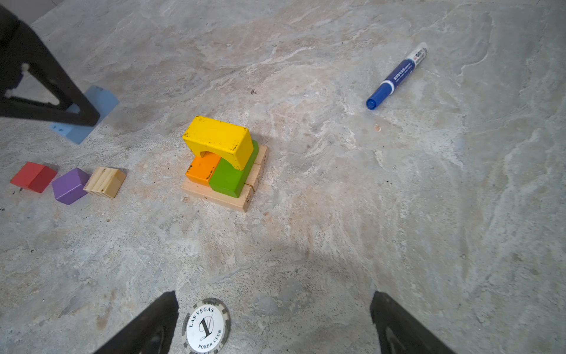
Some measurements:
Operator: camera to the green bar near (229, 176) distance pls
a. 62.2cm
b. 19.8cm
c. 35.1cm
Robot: b. 19.8cm
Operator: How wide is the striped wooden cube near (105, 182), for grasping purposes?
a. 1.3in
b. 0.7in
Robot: a. 1.3in
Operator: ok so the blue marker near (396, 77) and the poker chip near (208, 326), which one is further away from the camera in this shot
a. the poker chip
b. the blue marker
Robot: b. the blue marker
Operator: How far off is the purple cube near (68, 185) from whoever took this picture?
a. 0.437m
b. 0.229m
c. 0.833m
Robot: b. 0.229m
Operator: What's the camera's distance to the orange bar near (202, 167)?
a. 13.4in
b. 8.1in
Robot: b. 8.1in
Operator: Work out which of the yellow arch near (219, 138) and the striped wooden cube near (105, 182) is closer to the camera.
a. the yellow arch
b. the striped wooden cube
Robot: a. the yellow arch
